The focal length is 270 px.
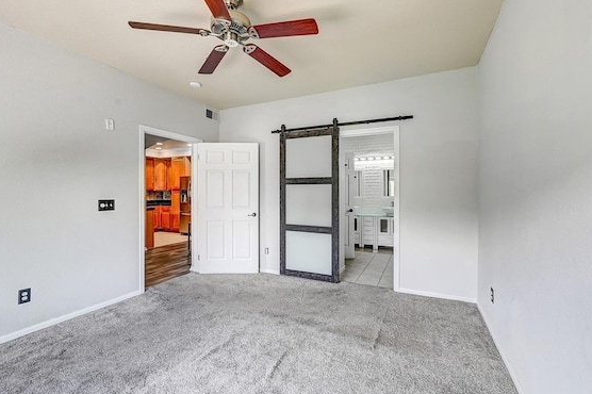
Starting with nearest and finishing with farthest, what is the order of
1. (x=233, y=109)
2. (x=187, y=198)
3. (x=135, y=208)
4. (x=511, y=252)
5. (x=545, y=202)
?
(x=545, y=202) → (x=511, y=252) → (x=135, y=208) → (x=233, y=109) → (x=187, y=198)

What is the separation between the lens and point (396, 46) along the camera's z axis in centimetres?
252

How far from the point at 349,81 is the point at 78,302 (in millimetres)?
3865

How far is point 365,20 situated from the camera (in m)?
2.13

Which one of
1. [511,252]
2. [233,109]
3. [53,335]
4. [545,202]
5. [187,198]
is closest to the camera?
[545,202]

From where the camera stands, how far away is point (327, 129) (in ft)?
12.0

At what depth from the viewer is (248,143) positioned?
416 centimetres

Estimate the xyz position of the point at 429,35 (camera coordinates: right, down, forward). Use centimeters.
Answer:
(119, -144, 234)

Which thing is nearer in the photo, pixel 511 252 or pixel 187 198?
pixel 511 252

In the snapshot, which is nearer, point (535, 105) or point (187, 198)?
point (535, 105)

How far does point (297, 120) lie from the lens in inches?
154

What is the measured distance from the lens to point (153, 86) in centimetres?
341

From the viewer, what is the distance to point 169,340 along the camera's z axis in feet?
7.36

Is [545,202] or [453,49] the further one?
[453,49]

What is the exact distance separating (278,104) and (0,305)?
3.63m

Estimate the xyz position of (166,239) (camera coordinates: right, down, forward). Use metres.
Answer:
(-3.38, 1.09, 7.01)

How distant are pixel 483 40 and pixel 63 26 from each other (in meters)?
3.68

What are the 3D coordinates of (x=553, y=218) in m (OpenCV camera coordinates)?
(1.20, 0.10, 1.25)

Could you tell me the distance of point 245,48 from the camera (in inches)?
79.4

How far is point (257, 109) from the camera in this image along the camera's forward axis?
165 inches

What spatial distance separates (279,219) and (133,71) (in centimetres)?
262

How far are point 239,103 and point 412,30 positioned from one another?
8.83ft

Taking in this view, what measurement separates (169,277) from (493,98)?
4374 millimetres
